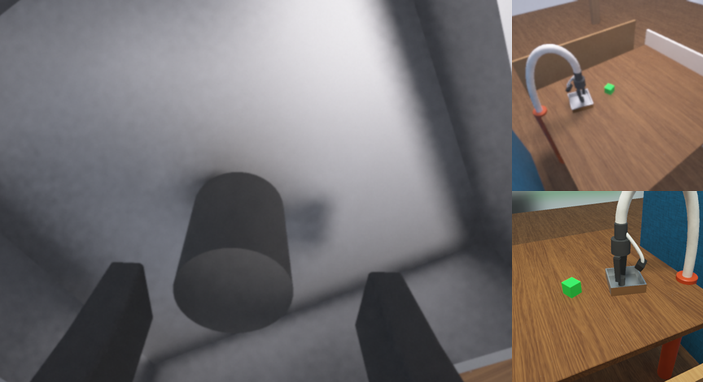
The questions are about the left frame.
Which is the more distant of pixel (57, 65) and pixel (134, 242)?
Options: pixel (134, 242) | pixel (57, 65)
pixel (134, 242)
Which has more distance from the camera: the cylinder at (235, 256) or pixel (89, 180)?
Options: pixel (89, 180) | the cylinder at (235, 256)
pixel (89, 180)
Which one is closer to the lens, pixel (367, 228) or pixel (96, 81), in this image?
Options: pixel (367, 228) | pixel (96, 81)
pixel (96, 81)
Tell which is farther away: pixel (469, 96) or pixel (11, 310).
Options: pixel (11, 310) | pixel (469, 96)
pixel (11, 310)
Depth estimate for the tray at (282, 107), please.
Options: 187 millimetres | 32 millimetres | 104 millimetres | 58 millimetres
104 millimetres
